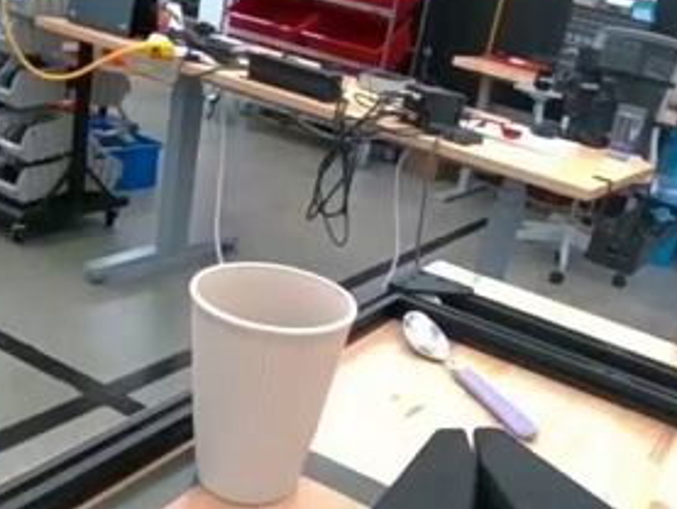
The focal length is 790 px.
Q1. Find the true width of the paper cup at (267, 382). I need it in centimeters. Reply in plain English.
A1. Width-wise, the paper cup at (267, 382) comes in at 6.7cm.

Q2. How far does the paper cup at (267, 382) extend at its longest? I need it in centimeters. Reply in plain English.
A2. The estimated length of the paper cup at (267, 382) is 12.3cm.

